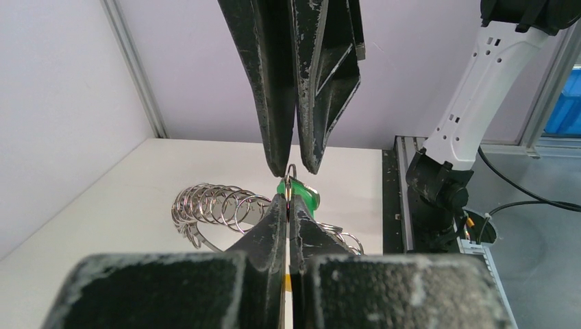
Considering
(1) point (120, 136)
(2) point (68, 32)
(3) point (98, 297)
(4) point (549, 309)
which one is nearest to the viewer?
(3) point (98, 297)

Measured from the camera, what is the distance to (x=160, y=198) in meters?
0.674

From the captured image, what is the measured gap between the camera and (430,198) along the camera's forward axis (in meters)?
0.450

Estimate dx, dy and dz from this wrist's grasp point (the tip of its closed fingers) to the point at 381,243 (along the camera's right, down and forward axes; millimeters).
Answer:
(159, 117, 368)

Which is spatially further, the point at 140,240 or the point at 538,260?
the point at 140,240

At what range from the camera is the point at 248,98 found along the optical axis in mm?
825

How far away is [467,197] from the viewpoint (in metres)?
0.451

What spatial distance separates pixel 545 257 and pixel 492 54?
0.337 metres

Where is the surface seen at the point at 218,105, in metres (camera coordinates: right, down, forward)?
(-0.217, -0.177, 0.860)

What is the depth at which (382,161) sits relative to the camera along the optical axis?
28.20 inches

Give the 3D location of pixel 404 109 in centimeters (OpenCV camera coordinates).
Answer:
(28.2, -14.5, 74.5)

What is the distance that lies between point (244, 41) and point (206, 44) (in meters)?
0.700

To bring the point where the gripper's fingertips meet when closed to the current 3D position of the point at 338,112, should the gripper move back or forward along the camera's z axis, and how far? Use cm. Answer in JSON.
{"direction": "forward", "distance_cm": 1.9}

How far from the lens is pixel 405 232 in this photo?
0.520 meters

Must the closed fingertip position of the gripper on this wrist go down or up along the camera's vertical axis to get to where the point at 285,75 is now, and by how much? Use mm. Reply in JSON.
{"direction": "up", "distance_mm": 65}

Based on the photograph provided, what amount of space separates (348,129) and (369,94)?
11.2 centimetres

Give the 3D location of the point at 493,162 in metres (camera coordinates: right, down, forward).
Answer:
(0.459, -0.011, 0.670)

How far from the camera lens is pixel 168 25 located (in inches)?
29.61

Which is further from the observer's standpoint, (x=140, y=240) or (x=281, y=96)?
(x=140, y=240)

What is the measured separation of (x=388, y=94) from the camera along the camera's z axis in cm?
73.1

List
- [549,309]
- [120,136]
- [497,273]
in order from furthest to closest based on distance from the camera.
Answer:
[120,136] > [497,273] > [549,309]

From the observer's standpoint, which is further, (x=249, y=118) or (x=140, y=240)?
(x=249, y=118)

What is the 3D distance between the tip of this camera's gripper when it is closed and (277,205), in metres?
0.022

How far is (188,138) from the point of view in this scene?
954 millimetres

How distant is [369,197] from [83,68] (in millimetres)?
722
